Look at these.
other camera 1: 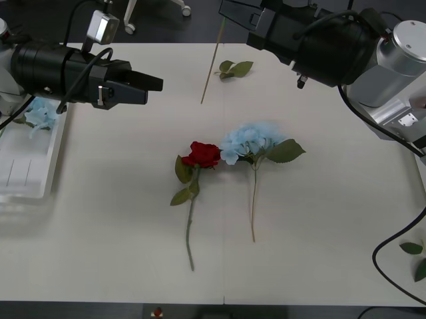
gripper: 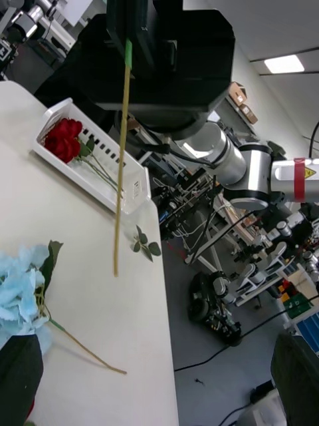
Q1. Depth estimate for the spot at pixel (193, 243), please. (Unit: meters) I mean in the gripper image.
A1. 3.45 meters

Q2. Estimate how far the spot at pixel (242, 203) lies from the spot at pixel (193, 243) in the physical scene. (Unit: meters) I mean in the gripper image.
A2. 2.97 meters

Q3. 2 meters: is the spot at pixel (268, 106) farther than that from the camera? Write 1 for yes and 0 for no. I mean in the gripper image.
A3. 1

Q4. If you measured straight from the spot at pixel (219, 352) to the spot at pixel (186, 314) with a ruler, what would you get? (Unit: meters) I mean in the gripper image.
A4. 0.42 meters

